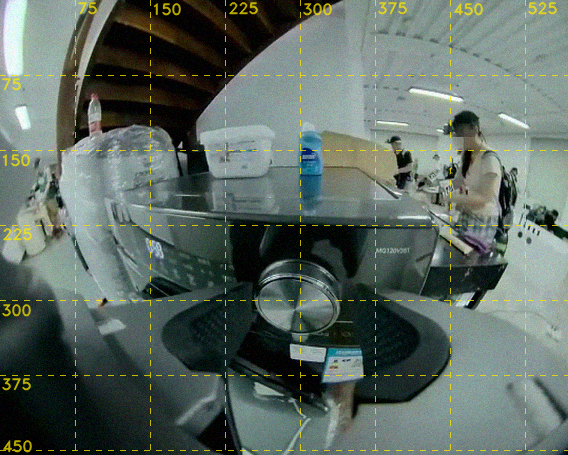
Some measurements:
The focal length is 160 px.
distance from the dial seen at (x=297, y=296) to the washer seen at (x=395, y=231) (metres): 0.080
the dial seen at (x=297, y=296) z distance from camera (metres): 0.107
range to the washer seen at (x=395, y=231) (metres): 0.090
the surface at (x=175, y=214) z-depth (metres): 0.141
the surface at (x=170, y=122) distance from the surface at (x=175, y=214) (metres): 1.963
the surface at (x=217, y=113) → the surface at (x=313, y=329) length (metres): 1.965
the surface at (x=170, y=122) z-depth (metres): 1.310
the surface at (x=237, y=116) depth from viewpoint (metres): 1.362
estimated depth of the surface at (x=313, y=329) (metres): 0.113
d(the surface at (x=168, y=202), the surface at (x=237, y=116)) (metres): 1.652
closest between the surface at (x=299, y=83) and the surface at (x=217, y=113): surface at (x=299, y=83)
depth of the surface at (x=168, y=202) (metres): 0.170
